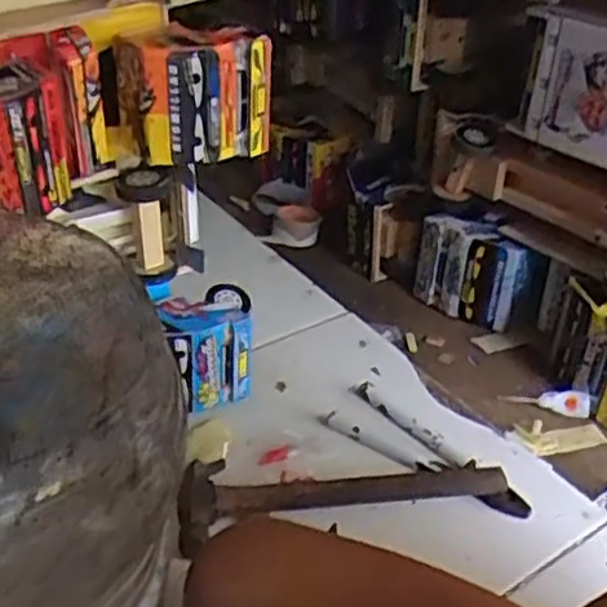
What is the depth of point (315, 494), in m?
0.760
